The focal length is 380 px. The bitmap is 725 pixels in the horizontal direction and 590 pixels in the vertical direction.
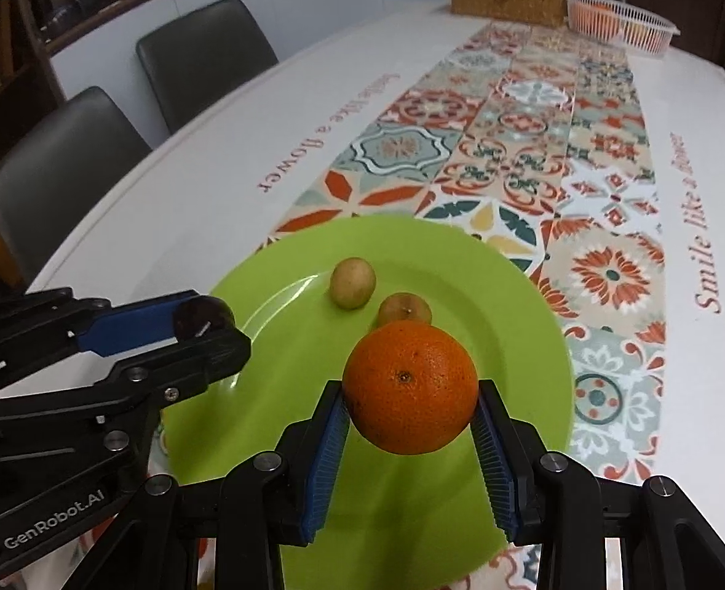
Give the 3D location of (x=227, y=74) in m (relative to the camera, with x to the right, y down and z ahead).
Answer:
(-0.381, -0.583, 0.853)

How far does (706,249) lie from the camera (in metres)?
0.21

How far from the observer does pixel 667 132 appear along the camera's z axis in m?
0.31

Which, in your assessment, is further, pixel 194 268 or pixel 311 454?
pixel 194 268

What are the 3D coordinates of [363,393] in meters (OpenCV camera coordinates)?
(0.000, 0.027, 0.104)

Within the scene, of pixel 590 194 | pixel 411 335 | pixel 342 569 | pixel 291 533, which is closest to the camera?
pixel 291 533

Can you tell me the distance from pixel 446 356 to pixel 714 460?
0.18 m

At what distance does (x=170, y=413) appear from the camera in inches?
7.29

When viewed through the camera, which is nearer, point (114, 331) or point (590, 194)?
point (114, 331)

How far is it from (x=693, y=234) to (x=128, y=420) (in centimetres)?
36.5

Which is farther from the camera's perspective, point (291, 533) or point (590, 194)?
point (590, 194)

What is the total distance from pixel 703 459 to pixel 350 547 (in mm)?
191

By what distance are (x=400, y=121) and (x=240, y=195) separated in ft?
0.58

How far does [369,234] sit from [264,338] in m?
0.09

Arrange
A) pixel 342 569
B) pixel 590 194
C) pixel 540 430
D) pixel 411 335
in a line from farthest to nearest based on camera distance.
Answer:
pixel 590 194, pixel 540 430, pixel 342 569, pixel 411 335

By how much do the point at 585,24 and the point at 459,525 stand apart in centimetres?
86.5

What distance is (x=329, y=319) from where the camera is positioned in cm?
22.2

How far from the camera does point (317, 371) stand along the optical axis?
8.04 inches

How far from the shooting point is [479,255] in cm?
21.4

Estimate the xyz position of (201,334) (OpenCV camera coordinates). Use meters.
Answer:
(-0.063, 0.015, 0.138)

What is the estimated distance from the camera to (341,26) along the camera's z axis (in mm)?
1288

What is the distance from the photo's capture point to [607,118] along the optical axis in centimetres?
33.0

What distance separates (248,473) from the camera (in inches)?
2.91
